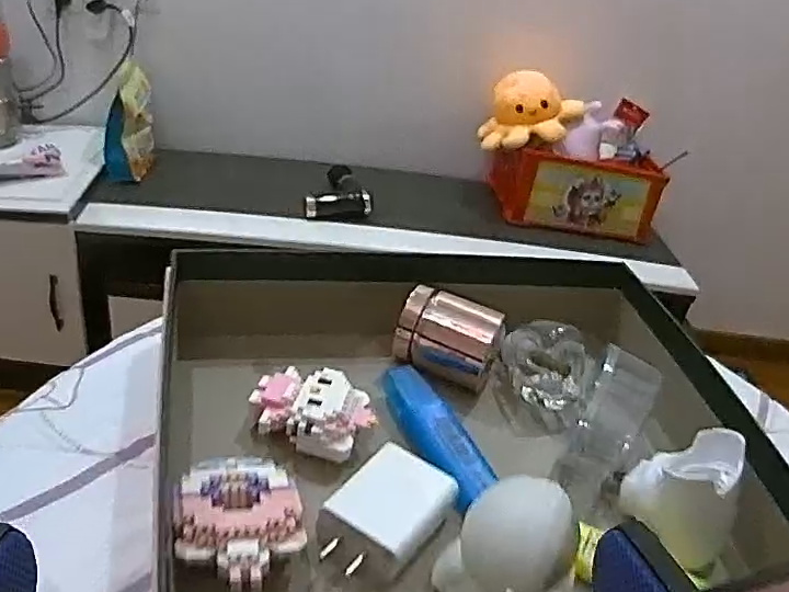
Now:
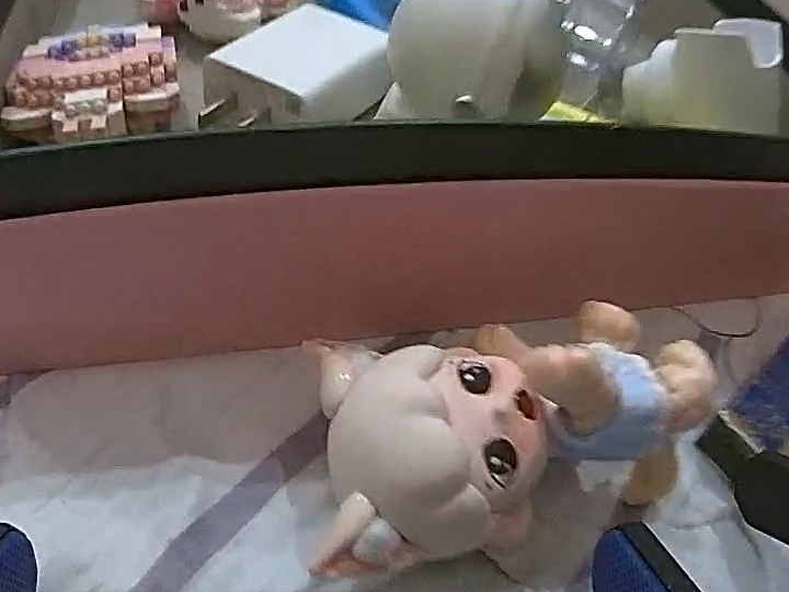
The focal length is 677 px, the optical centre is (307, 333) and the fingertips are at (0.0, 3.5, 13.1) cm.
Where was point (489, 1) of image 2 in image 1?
[533, 527]
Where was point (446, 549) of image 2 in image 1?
out of view
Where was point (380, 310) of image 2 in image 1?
out of view
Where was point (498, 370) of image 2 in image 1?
out of view
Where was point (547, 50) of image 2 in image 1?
[568, 548]
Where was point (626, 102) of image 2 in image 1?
[622, 498]
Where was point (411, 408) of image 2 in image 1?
out of view
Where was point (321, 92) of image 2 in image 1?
[407, 543]
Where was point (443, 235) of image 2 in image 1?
out of view
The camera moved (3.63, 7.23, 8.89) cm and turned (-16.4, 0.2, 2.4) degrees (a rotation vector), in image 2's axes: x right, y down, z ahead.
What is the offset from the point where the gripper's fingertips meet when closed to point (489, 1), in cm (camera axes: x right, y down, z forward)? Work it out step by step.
Same point in image 1: (533, 527)
Lens distortion: too large to triangulate
Estimated depth ≈ 13.3 cm
Right of the camera ≈ 4.0 cm
Down from the camera ≈ -7.3 cm
Offset = (right, down, depth) - fingertips = (4.0, -7.3, 13.3) - (0.0, 3.5, 13.1) = (4.0, -10.8, 0.2) cm
Between the fingers? no
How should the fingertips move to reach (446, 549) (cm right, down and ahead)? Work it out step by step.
Same point in image 1: out of view, so can't triangulate
Estimated depth ≈ 11.1 cm
Right of the camera ≈ 2.4 cm
Down from the camera ≈ 3.7 cm
Offset = (right, down, depth) - fingertips = (2.4, 3.7, 11.1) - (0.0, 3.5, 13.1) = (2.4, 0.2, -2.0) cm
Between the fingers? maybe
